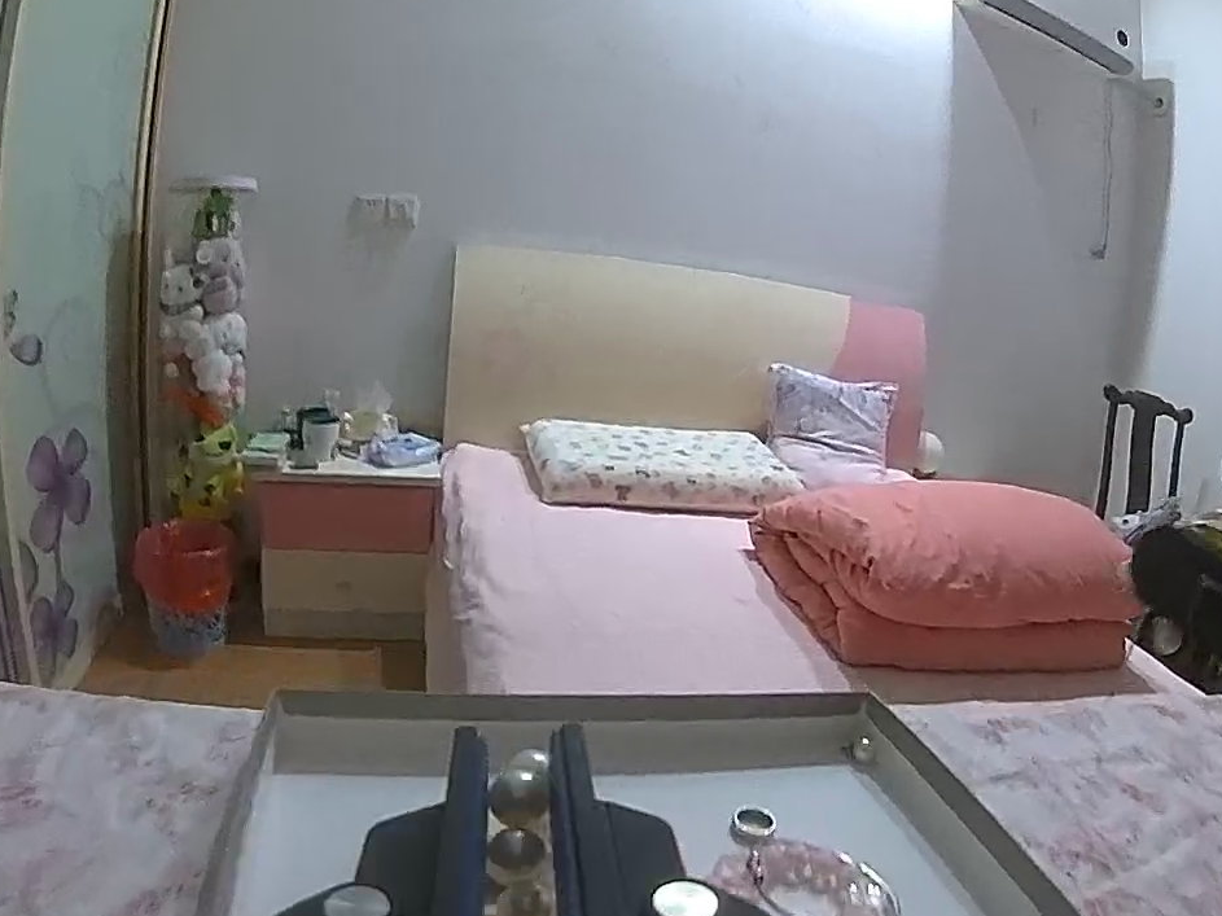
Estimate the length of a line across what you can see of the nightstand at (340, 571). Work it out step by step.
Actual span ≈ 45.9 cm
Edge pixels: (339, 637), (344, 459)
Apparent span = sqrt((344 - 339)^2 + (637 - 459)^2) = 178 px
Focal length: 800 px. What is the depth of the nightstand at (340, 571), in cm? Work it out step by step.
Depth = focal length * actual span / apparent span = 800 * 45.9 / 178 = 206.3 cm
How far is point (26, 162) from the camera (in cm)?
119.7
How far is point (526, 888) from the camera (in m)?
0.114
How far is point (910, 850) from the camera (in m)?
0.333
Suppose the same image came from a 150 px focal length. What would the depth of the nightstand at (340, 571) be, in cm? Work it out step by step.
Depth = focal length * actual span / apparent span = 150 * 45.9 / 178 = 38.7 cm
